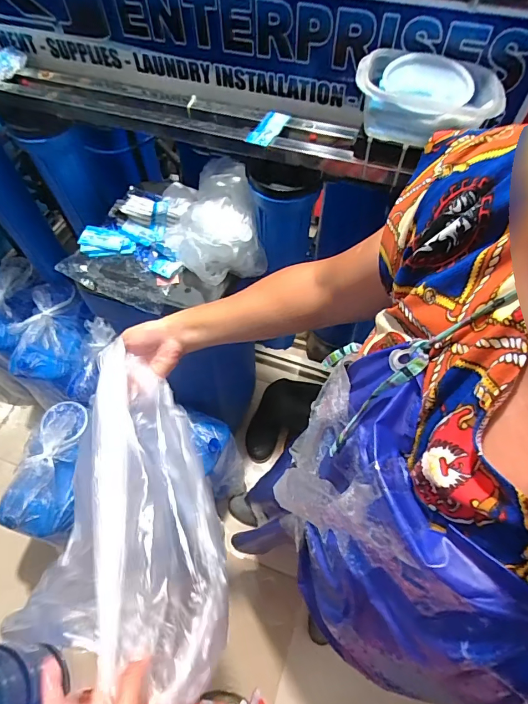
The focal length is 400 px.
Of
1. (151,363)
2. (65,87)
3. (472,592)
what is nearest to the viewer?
(472,592)

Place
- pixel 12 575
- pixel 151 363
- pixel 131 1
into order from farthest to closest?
pixel 12 575
pixel 131 1
pixel 151 363

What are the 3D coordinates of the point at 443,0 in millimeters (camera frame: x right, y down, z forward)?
(230, -451, 517)

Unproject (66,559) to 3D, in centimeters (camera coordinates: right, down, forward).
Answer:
(-28.2, 29.7, 57.5)

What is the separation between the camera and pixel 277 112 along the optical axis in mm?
667

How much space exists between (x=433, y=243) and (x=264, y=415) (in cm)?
127.4

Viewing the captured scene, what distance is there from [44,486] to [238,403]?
27.79 inches

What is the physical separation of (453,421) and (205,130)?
60.1 cm

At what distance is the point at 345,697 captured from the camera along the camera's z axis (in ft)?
3.594

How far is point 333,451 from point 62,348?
1.131m

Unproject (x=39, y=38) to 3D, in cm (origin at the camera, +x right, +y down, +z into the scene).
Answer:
(-40.8, -57.1, 73.3)

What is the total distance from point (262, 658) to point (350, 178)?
124.3cm

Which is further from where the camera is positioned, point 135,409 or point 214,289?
point 214,289

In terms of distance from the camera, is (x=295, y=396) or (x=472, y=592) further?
(x=295, y=396)

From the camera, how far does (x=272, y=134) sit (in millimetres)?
625

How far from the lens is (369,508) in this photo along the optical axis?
0.810ft

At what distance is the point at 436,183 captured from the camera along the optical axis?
0.282m

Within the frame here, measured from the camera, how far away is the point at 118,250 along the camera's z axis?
82.5 centimetres

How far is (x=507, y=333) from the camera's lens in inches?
8.28

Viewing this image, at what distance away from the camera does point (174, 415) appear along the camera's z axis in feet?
1.726

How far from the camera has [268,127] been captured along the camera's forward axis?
632mm

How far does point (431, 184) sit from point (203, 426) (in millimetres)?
864

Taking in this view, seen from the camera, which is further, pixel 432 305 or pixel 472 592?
pixel 432 305
